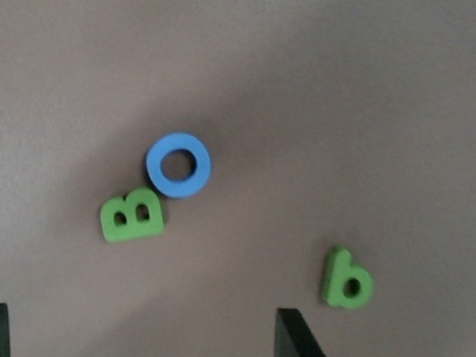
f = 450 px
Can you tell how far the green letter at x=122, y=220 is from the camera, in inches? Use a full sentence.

Looking through the camera, the green letter at x=122, y=220 is about 9.4 inches away.

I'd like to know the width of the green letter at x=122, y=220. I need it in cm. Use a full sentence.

The real width of the green letter at x=122, y=220 is roughly 2.2 centimetres.

